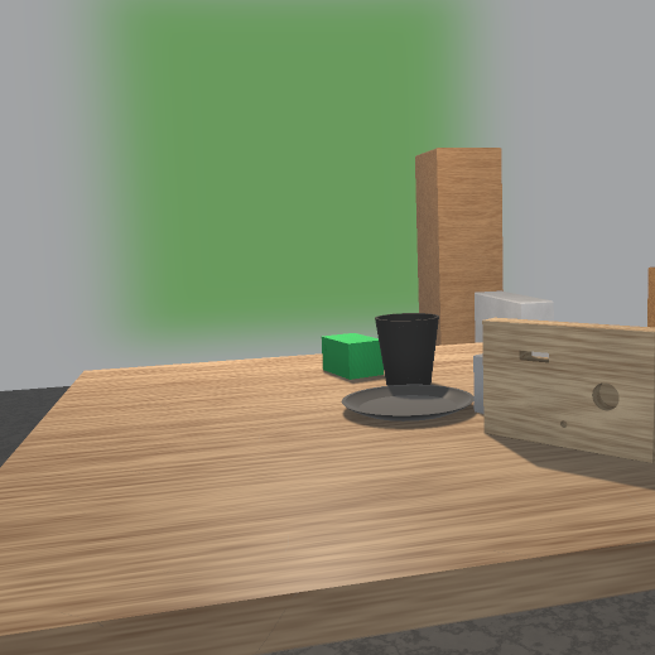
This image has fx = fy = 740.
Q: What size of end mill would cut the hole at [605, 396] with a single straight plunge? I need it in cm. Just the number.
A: 2
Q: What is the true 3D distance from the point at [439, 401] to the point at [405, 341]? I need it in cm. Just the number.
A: 9
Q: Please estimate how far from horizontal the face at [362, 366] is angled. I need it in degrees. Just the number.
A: 90
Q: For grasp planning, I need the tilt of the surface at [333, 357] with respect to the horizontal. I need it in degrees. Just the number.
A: 90
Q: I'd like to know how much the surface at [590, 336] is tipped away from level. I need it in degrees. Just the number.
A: 90
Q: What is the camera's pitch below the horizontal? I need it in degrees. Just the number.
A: 8
